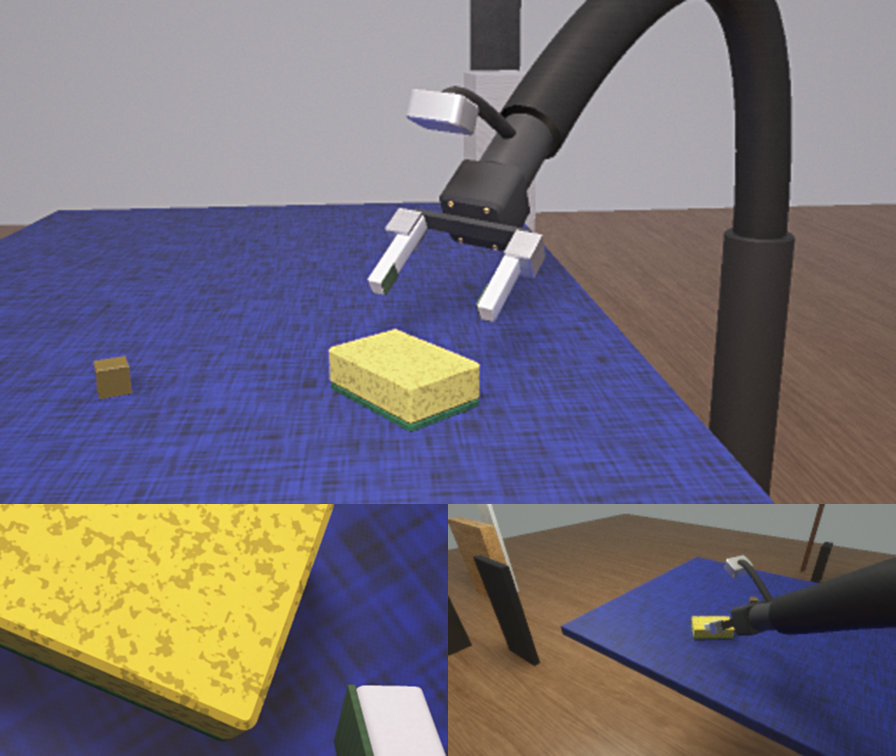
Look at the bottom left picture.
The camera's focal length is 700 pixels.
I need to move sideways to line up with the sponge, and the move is 0.6 cm to the left.
